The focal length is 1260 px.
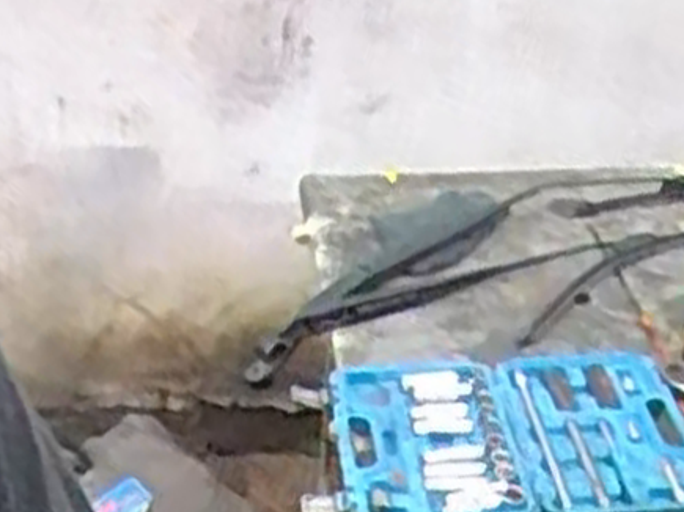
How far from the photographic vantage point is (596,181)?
1.963m

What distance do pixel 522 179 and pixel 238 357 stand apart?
76.4 cm

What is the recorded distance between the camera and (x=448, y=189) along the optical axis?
1891 mm

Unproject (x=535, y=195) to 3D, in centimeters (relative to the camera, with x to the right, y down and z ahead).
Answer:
(29.4, -9.2, 190.0)

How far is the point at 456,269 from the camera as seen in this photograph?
173.0 cm

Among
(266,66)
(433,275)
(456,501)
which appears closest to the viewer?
(456,501)

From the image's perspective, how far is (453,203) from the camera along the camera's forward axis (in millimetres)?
1866

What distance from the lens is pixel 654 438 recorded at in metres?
1.397

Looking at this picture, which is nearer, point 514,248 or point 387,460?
point 387,460

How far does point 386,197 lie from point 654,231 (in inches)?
16.32

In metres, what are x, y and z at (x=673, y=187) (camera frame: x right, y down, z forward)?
(0.523, -0.108, 1.957)

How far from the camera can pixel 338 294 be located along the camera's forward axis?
1.755 metres

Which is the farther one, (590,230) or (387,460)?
(590,230)

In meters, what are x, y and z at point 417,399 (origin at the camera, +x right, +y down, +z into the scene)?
(0.087, 0.165, 1.446)

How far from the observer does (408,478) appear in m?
1.315

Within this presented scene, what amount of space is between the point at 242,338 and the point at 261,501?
33.0cm

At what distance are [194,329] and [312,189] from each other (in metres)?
0.610

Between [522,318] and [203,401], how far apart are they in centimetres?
102.3

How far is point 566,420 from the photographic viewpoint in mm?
1418

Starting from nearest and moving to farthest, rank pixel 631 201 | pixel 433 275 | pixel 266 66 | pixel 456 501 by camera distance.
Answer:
pixel 456 501 → pixel 433 275 → pixel 631 201 → pixel 266 66

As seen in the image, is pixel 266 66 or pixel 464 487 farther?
pixel 266 66

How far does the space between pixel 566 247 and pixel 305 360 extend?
487 mm

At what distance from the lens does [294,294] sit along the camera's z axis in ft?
7.669
